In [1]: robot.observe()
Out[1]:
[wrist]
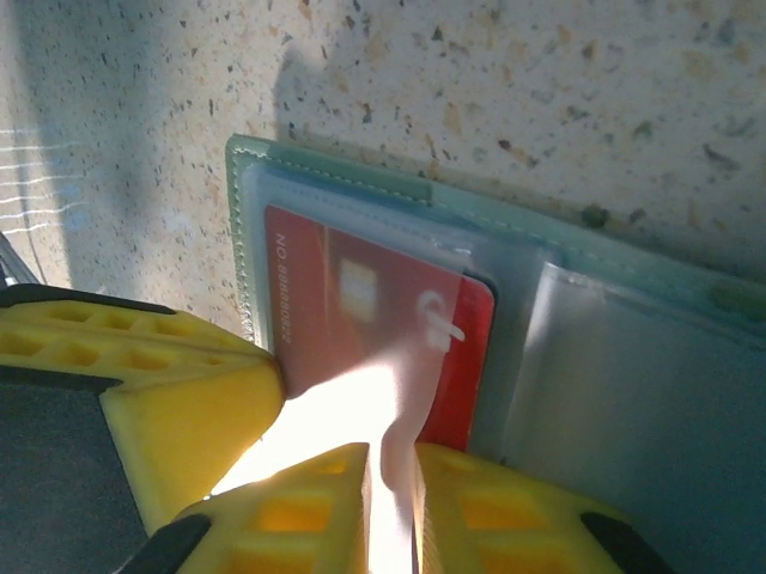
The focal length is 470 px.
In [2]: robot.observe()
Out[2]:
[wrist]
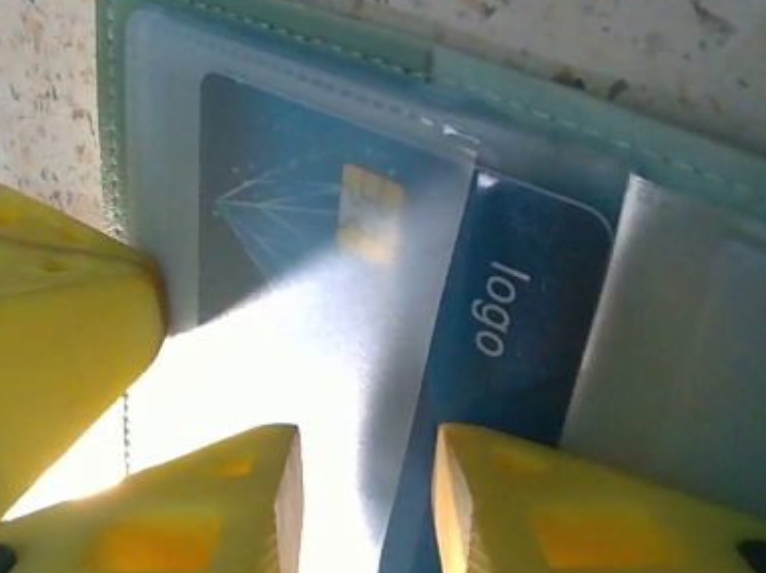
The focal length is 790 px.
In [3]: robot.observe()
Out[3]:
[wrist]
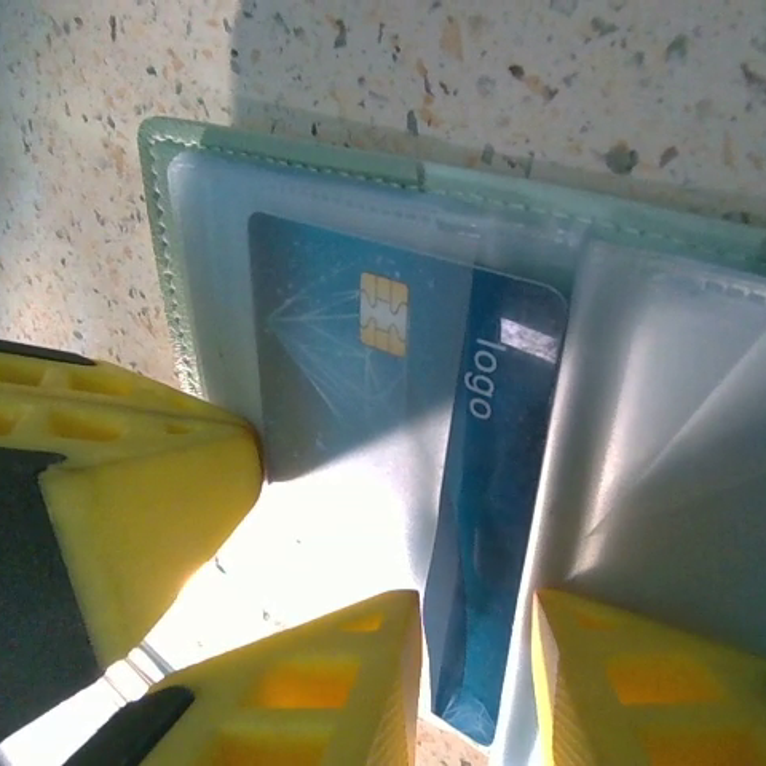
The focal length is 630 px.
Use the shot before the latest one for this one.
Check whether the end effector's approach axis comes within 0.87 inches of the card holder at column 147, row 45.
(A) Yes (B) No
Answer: (B)
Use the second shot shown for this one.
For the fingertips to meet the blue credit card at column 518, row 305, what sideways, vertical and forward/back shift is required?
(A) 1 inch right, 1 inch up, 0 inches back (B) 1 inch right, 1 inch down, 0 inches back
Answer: (A)
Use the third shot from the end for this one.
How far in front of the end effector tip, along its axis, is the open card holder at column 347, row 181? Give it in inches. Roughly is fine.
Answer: 1 inch
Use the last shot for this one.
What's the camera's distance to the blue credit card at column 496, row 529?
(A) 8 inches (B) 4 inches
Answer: (B)
